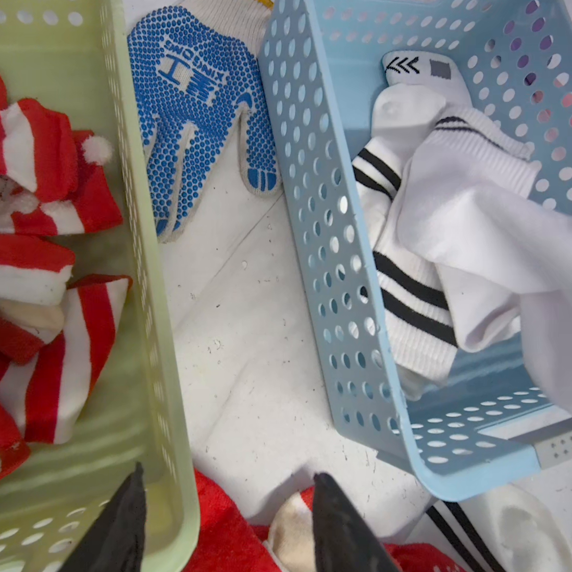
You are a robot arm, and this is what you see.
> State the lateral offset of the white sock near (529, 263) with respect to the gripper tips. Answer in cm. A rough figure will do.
15 cm to the right
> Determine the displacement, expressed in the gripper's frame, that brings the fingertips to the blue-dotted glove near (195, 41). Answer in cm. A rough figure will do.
3 cm to the left, 13 cm up and 25 cm forward
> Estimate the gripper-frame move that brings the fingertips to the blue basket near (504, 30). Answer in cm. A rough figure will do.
22 cm to the right, 14 cm up and 27 cm forward
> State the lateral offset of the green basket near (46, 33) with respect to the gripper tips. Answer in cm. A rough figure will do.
12 cm to the left
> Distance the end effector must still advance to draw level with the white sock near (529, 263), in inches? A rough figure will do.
roughly 4 in
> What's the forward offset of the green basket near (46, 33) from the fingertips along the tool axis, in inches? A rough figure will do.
roughly 8 in
